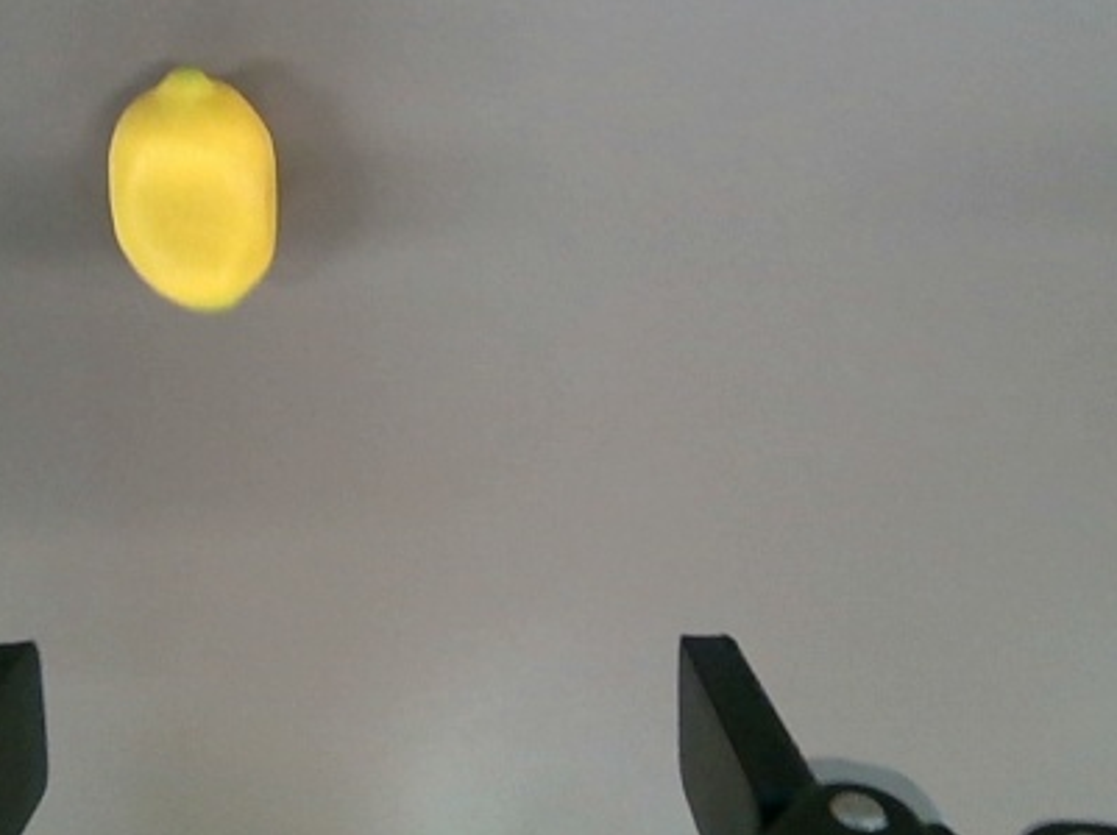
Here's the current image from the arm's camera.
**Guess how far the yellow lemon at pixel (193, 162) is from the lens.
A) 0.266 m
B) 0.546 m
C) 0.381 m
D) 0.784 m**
C

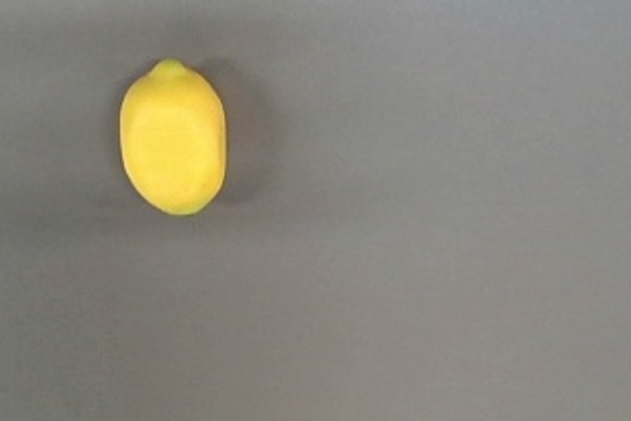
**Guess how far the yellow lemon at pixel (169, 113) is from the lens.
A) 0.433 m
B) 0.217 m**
A

